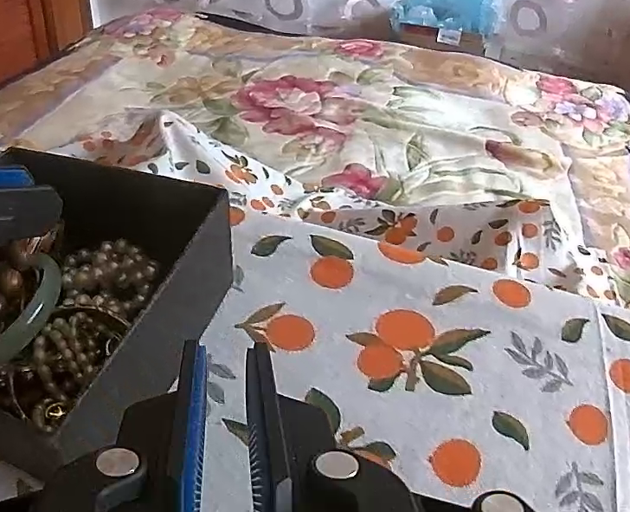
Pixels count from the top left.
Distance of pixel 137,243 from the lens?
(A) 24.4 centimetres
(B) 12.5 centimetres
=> (A)
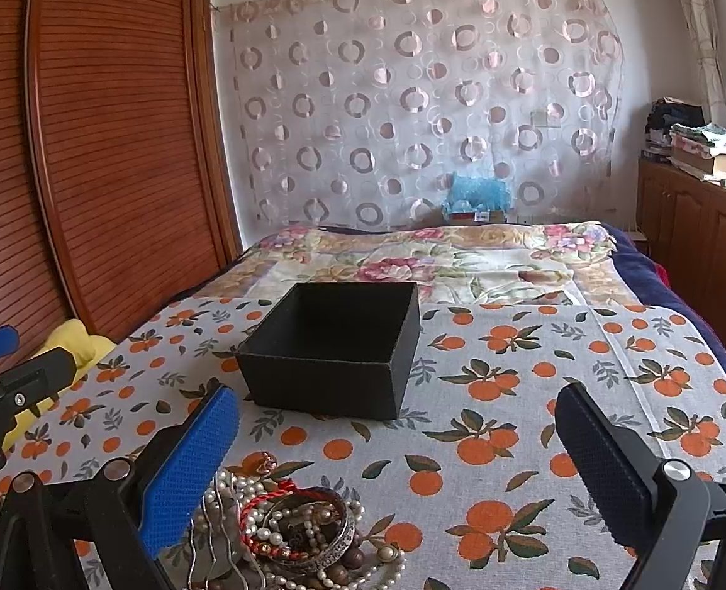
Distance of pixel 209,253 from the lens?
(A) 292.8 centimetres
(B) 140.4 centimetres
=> (B)
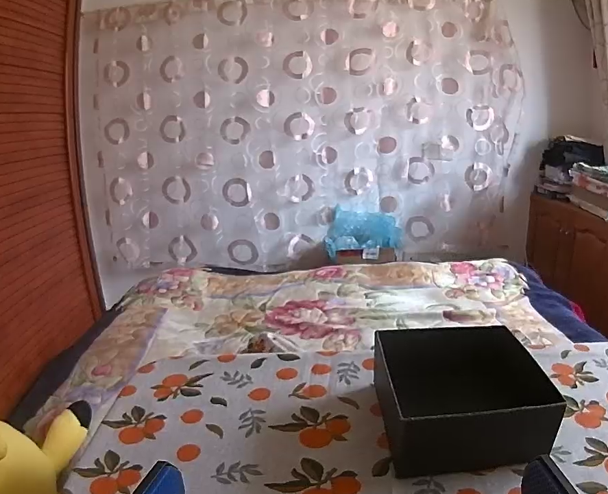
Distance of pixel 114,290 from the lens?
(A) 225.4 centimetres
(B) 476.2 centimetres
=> (A)
